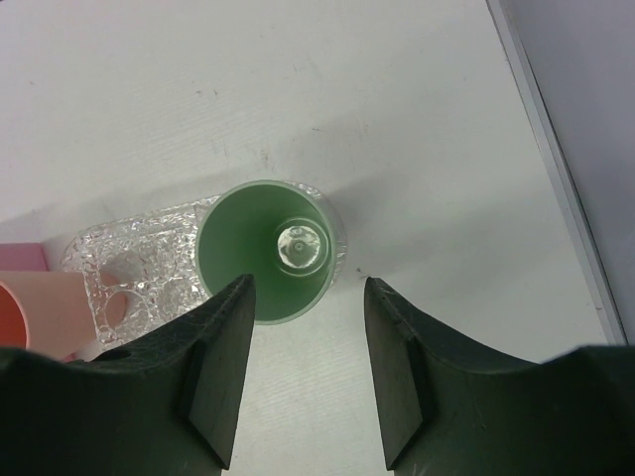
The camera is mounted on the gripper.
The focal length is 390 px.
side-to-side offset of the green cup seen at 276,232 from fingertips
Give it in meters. Left 0.033 meters.
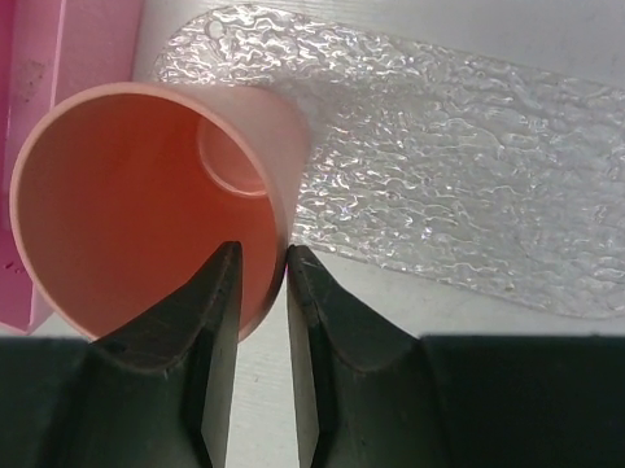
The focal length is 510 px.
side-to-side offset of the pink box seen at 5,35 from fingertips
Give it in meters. Left 0.137 meters.
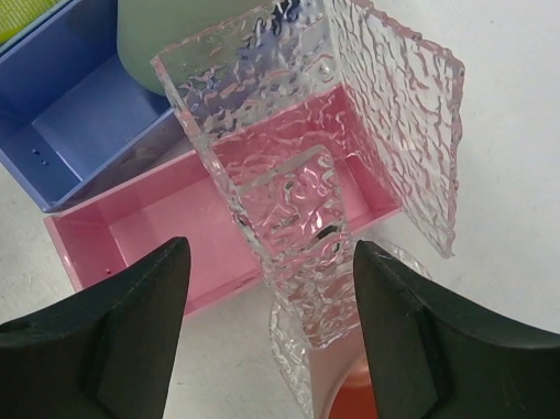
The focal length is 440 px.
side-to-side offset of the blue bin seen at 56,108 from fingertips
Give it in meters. Left 0.139 meters.
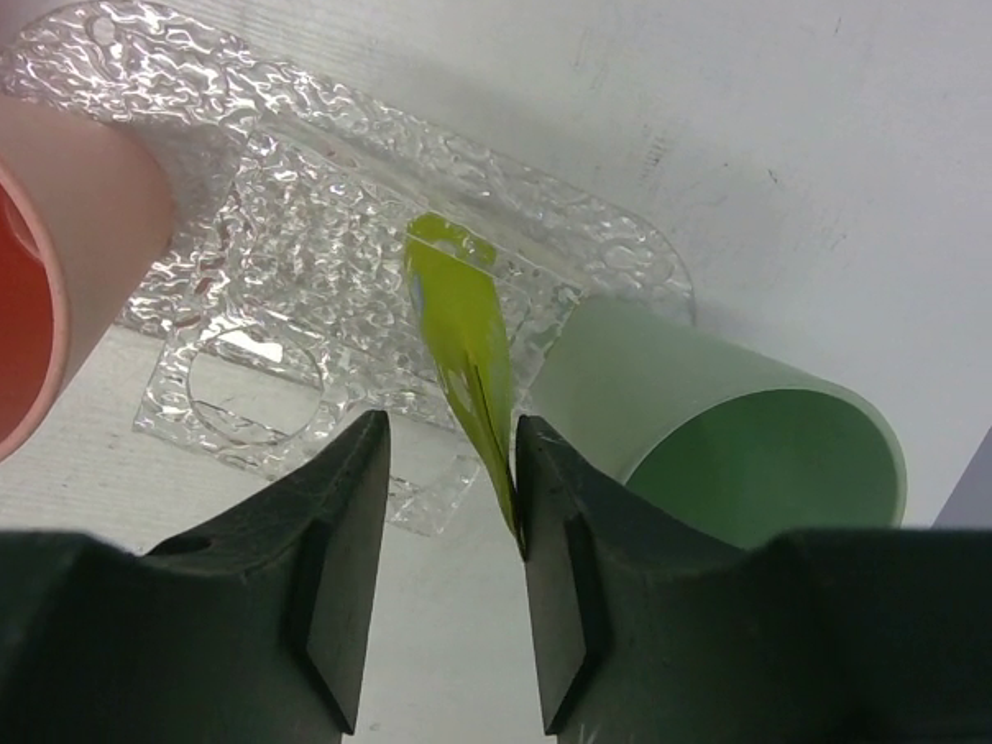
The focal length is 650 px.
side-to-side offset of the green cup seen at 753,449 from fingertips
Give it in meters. Right 0.103 meters.
